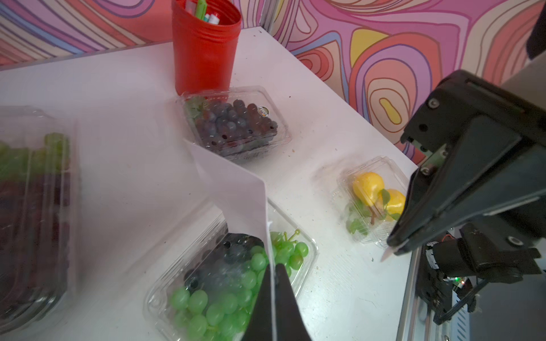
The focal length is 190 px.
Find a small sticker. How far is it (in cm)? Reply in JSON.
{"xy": [264, 111], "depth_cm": 34.6}
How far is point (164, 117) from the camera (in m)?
0.35
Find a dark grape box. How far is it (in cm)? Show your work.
Position in the image: (236, 121)
Opposite edges: (190, 128), (283, 119)
Apparent size = √((283 − 190)² + (128 − 119)²) = 93 px
True size ≈ 16.2 cm
Distance from the camera = focal length × true size ÷ apparent size = 190 × 16.2 ÷ 93 = 33.1 cm
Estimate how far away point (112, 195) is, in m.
0.26
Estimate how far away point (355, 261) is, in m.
0.34
